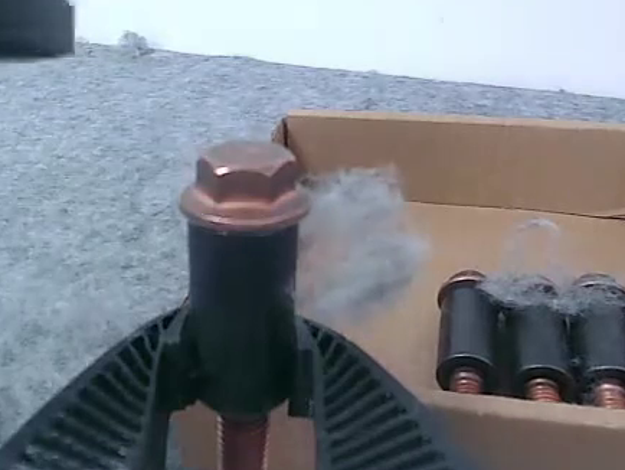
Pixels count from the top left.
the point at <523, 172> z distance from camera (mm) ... 272
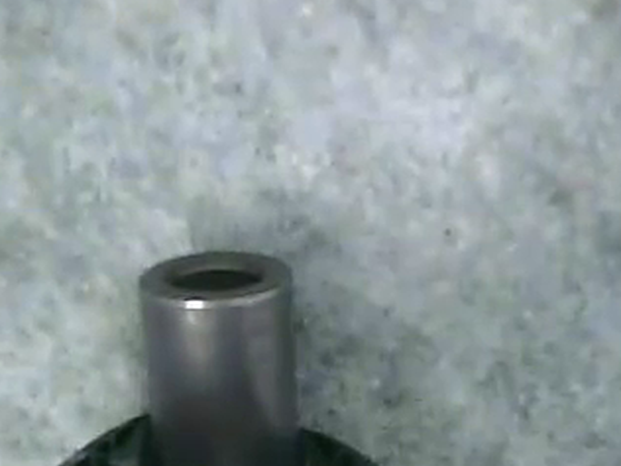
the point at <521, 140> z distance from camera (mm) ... 117
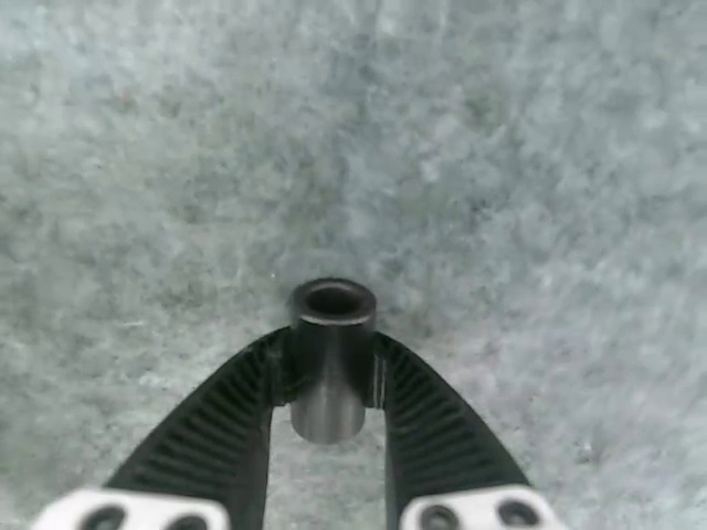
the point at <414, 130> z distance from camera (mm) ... 104
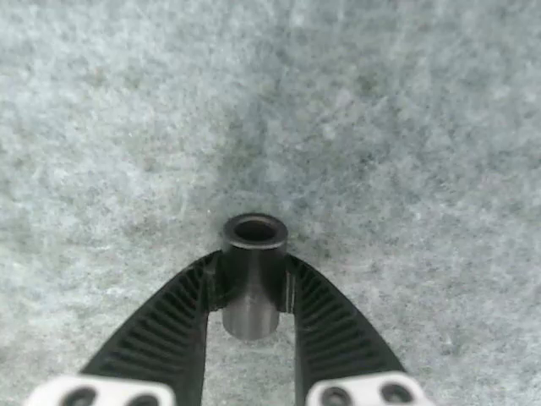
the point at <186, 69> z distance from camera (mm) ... 103
